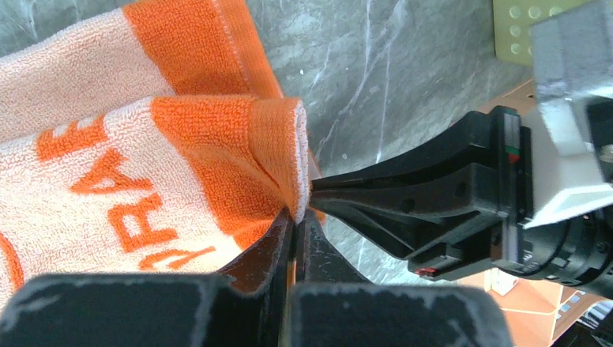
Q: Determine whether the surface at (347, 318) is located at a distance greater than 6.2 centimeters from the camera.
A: no
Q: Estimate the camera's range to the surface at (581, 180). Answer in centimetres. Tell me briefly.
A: About 11.8 centimeters from the camera.
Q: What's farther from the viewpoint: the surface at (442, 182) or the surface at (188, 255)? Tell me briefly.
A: I'd go with the surface at (188, 255).
